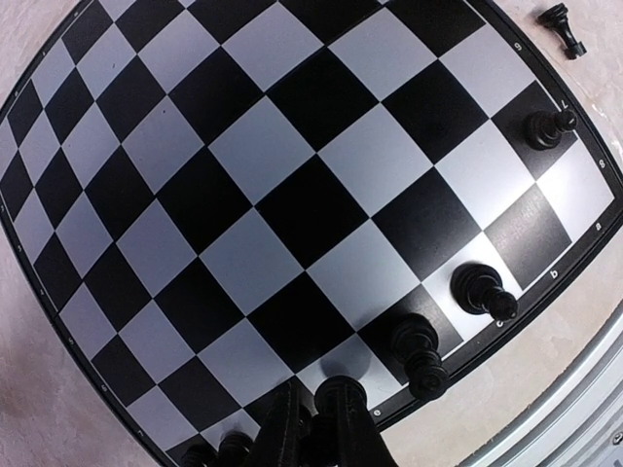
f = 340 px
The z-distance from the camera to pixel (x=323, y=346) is 0.132 meters.
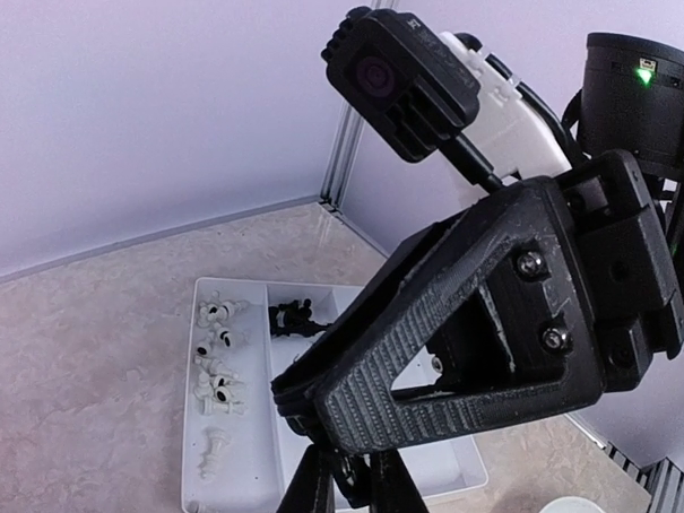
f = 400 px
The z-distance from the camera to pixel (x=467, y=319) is 0.110 meters.
